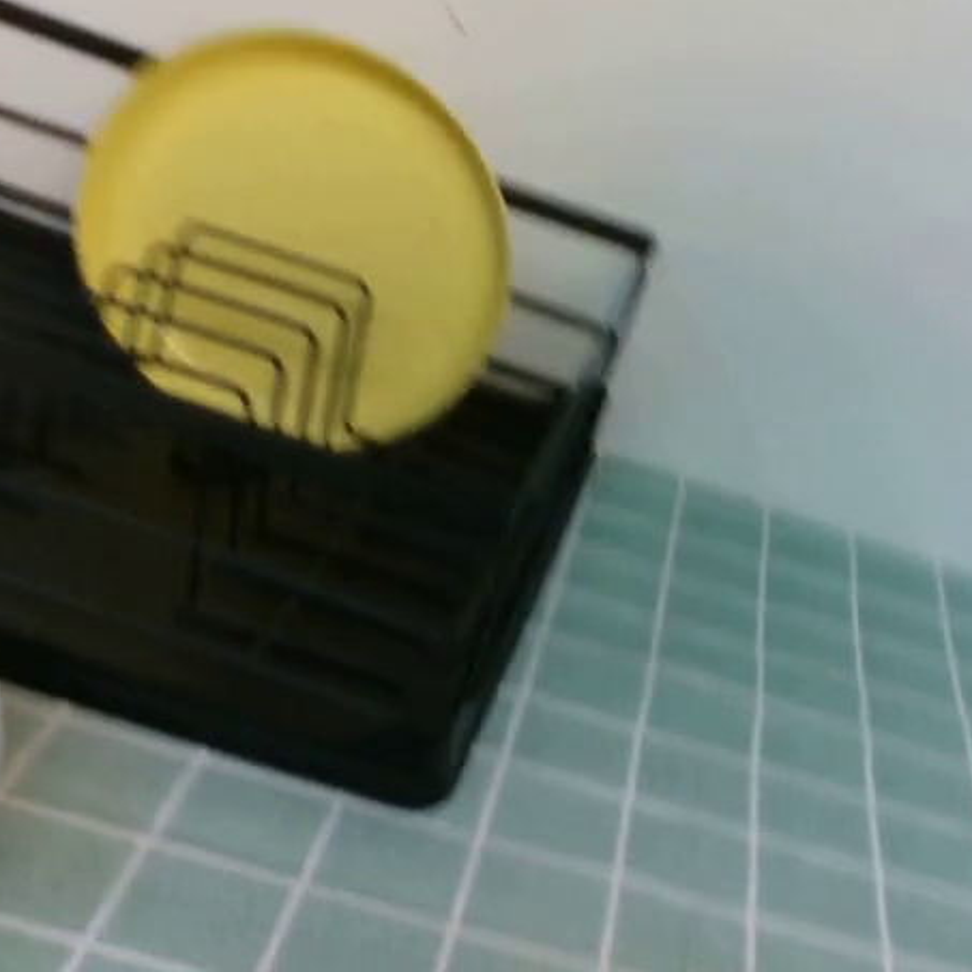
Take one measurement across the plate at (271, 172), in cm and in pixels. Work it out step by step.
Actual span ≈ 17.9 cm
Edges: (87, 161), (506, 301)
Apparent span = √((506 − 87)² + (301 − 161)²) = 442 px
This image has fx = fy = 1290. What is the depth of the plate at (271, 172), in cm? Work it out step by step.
Depth = focal length × actual span ÷ apparent span = 1290 × 17.9 ÷ 442 = 52.2 cm
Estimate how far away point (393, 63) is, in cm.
53.7
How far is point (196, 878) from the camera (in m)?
0.370
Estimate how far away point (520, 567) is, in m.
0.479
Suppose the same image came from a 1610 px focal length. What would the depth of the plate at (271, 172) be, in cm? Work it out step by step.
Depth = focal length × actual span ÷ apparent span = 1610 × 17.9 ÷ 442 = 65.2 cm
